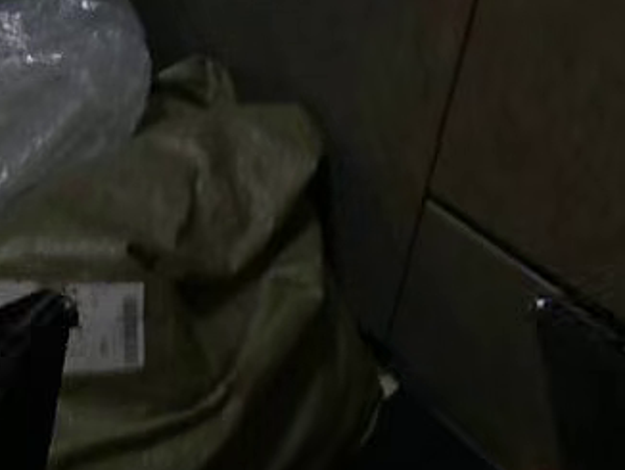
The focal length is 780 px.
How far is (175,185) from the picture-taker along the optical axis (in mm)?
577

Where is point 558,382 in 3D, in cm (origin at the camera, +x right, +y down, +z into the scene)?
(3.2, 1.9, 10.6)

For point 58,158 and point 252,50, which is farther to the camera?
point 252,50

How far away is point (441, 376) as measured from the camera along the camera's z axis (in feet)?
2.59

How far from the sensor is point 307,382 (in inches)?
27.26

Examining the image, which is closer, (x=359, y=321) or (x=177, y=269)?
(x=177, y=269)

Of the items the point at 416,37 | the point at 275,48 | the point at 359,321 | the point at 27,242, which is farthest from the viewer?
the point at 359,321

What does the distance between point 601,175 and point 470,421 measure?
1.144ft

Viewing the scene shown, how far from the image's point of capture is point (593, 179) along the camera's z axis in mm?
543

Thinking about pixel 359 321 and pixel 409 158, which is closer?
pixel 409 158

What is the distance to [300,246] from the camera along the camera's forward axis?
0.67 metres

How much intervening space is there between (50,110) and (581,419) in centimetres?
55.9

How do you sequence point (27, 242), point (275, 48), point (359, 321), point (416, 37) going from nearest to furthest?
1. point (27, 242)
2. point (416, 37)
3. point (275, 48)
4. point (359, 321)

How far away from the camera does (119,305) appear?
496 millimetres

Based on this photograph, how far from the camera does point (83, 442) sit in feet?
1.63

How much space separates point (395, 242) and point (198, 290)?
22.5 centimetres

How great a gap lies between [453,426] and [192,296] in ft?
1.28

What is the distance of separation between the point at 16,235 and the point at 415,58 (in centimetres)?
31.5

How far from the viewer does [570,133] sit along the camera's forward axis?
0.54 meters

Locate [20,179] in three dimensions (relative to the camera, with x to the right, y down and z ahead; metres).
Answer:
(-0.217, -0.042, 0.562)

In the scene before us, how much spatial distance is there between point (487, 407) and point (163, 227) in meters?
0.39

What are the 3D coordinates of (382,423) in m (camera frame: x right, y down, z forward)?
(0.076, 0.207, 0.871)

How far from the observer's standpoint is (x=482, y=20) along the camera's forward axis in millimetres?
535
